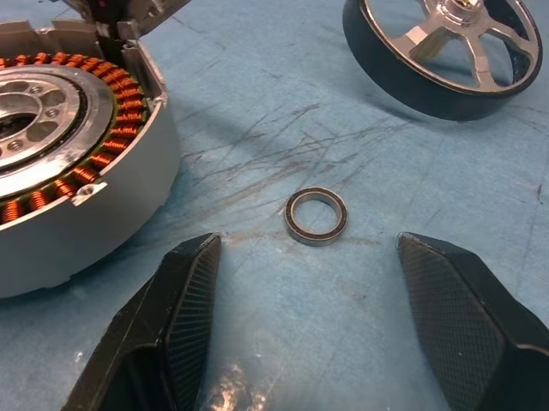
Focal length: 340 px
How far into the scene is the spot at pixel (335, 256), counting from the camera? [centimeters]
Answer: 10.9
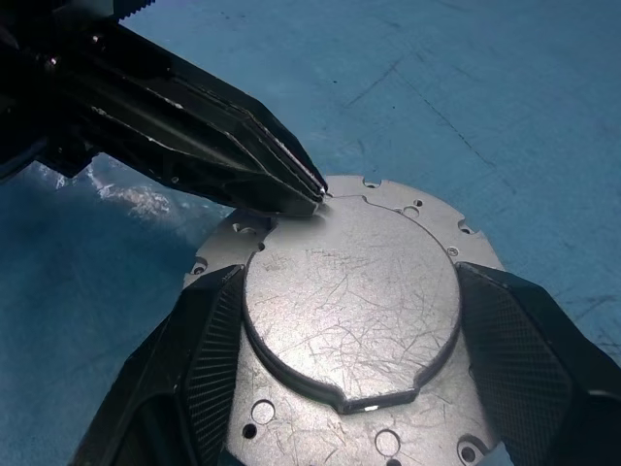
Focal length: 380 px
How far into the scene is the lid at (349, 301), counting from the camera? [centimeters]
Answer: 9.5
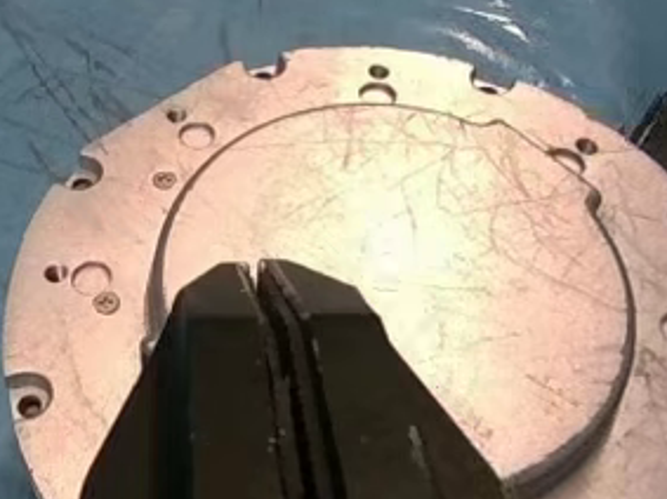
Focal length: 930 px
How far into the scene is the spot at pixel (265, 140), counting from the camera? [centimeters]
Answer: 12.7
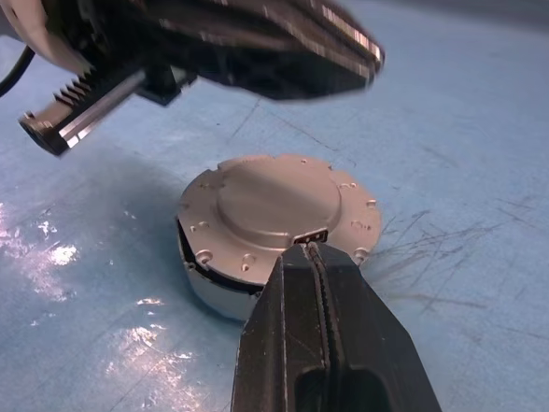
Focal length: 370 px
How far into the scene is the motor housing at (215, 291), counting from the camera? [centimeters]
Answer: 15.9
